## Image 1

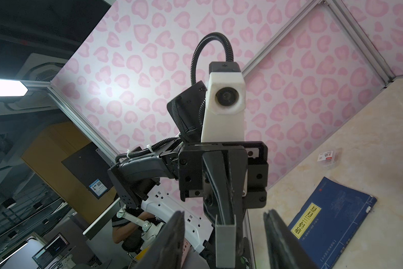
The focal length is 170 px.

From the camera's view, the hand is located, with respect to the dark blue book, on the left.
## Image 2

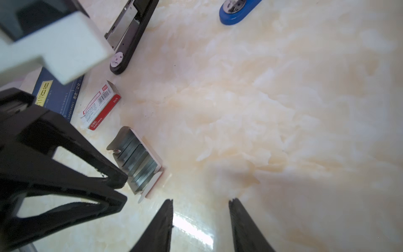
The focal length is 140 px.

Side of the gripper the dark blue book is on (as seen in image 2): left
